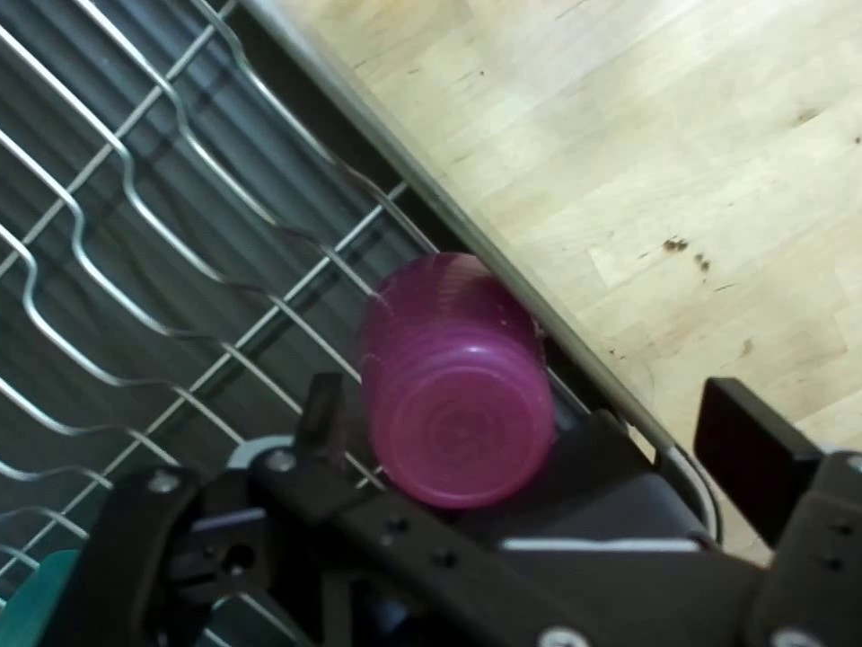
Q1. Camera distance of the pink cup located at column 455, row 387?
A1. Its depth is about 19.5cm.

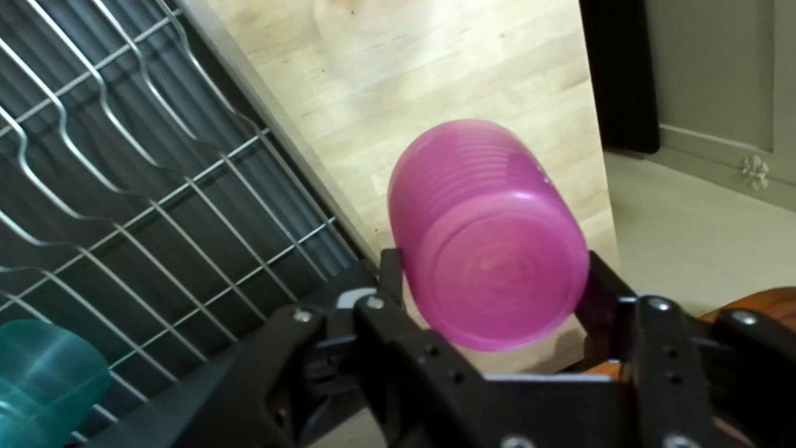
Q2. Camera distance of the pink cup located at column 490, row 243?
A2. Its depth is about 13.9cm.

